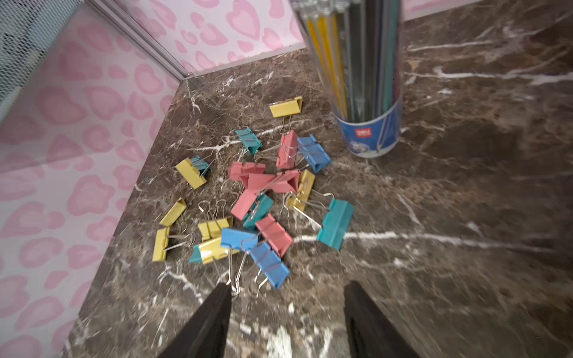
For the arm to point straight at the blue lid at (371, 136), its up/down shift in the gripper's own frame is 33 mm up.
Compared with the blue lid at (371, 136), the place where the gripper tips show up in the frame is lower.
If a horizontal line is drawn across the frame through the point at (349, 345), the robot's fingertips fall above it.
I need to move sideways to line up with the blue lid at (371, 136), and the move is 88 mm to the right.
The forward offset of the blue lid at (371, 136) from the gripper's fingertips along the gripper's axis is 141 mm.
